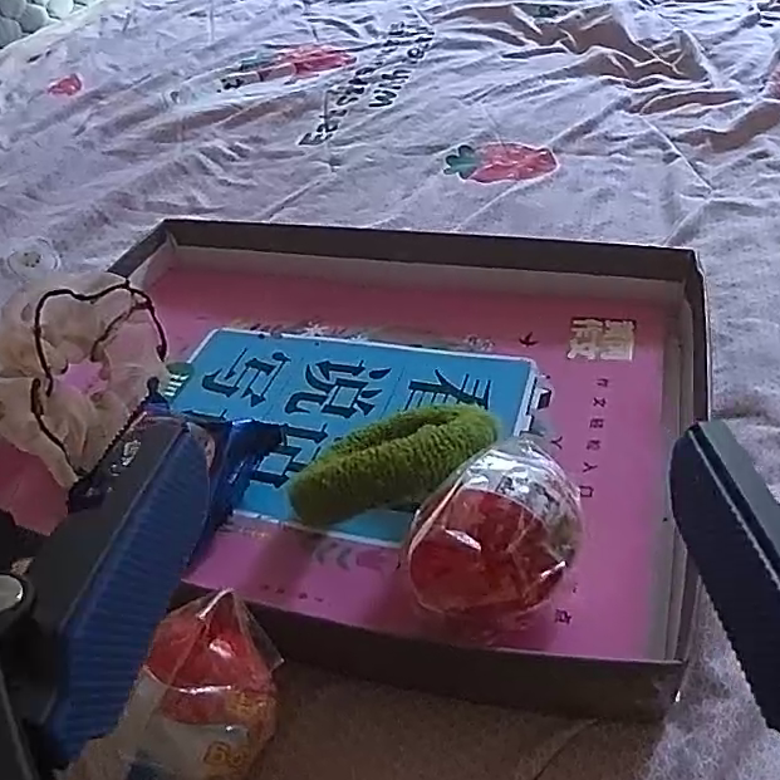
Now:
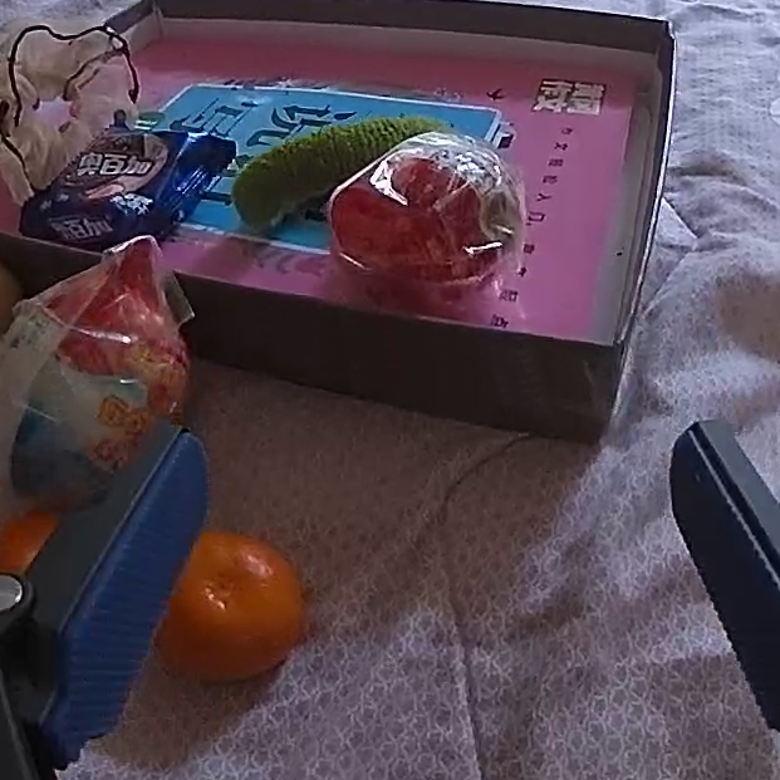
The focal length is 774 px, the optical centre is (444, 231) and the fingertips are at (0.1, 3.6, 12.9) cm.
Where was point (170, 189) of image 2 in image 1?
[221, 483]
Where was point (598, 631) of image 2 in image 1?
out of view
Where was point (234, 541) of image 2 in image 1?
out of view
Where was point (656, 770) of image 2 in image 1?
out of view
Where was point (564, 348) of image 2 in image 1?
[633, 667]
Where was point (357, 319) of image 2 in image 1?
[434, 647]
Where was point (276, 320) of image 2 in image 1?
[353, 644]
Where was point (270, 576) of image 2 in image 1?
out of view
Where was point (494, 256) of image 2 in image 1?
[560, 574]
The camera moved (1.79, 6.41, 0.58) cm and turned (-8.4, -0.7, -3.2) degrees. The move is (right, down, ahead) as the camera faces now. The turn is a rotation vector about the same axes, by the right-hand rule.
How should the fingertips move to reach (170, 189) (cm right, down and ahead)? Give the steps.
Match in image 1: (221, 483)
Lens distortion: too large to triangulate
Depth ≈ 27.1 cm
Right of the camera ≈ -10.1 cm
Down from the camera ≈ -1.6 cm
From the fingertips = (right, down, depth) - fingertips = (-10.1, -1.6, 27.1) - (0.1, 3.6, 12.9) = (-10.2, -5.2, 14.2) cm
Between the fingers? no
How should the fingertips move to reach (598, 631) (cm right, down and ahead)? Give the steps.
Match in image 1: out of view, so can't triangulate
Depth ≈ 15.9 cm
Right of the camera ≈ 3.5 cm
Down from the camera ≈ 9.2 cm
From the fingertips = (right, down, depth) - fingertips = (3.5, 9.2, 15.9) - (0.1, 3.6, 12.9) = (3.4, 5.6, 3.0) cm
Between the fingers? no
